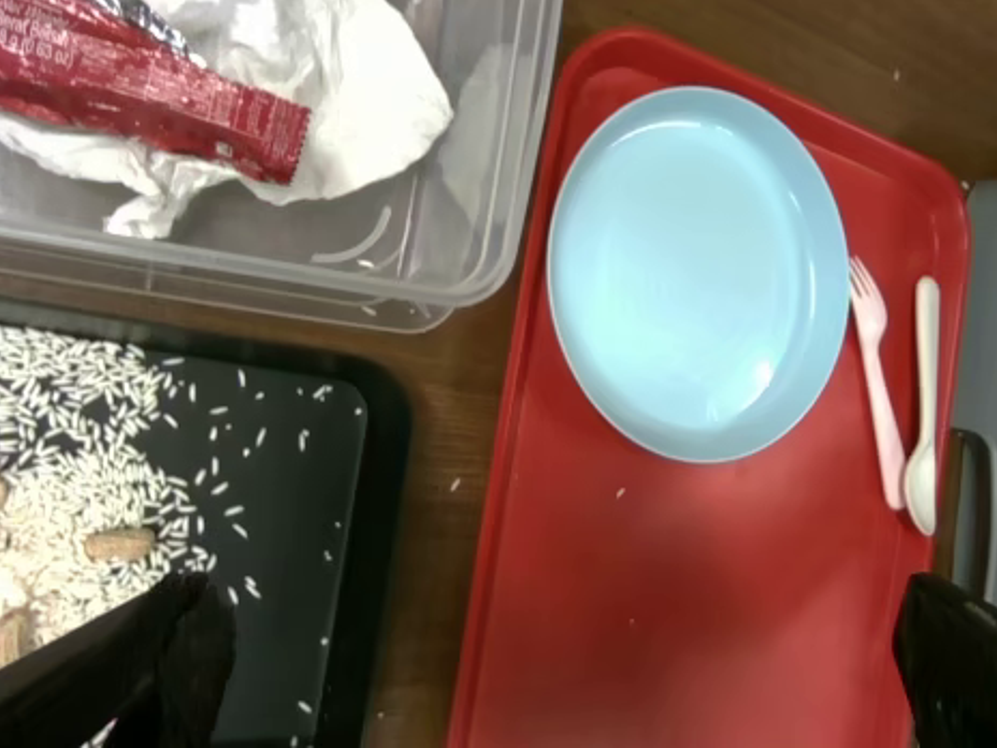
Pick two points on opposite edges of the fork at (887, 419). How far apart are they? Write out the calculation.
Physical span ~ 15.2 cm
Opposite edges: (861, 260), (902, 506)
Span in pixels = sqrt((902 - 861)**2 + (506 - 260)**2) = 249 px
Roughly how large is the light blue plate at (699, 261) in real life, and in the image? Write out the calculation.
Physical span ~ 18.4 cm
Opposite edges: (698, 89), (698, 461)
Span in pixels = 461 - 89 = 372 px
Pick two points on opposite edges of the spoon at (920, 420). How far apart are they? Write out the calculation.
Physical span ~ 15.3 cm
Opposite edges: (919, 527), (922, 278)
Span in pixels = sqrt((922 - 919)**2 + (527 - 278)**2) = 249 px
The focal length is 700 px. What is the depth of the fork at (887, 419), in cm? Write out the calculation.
Depth = focal length * physical span / span in pixels = 700 * 15.2 / 249 = 42.7 cm
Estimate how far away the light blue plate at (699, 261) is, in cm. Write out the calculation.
Depth = focal length * physical span / span in pixels = 700 * 18.4 / 372 = 34.6 cm
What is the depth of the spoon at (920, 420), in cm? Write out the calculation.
Depth = focal length * physical span / span in pixels = 700 * 15.3 / 249 = 43.0 cm
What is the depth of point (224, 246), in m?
0.266
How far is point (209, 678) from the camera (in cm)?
9.1
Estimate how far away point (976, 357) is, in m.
0.447
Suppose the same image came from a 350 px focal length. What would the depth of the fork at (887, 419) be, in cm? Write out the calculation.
Depth = focal length * physical span / span in pixels = 350 * 15.2 / 249 = 21.4 cm
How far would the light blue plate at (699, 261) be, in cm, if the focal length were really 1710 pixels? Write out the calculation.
Depth = focal length * physical span / span in pixels = 1710 * 18.4 / 372 = 84.6 cm
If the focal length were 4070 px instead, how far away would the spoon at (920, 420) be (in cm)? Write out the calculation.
Depth = focal length * physical span / span in pixels = 4070 * 15.3 / 249 = 250.1 cm
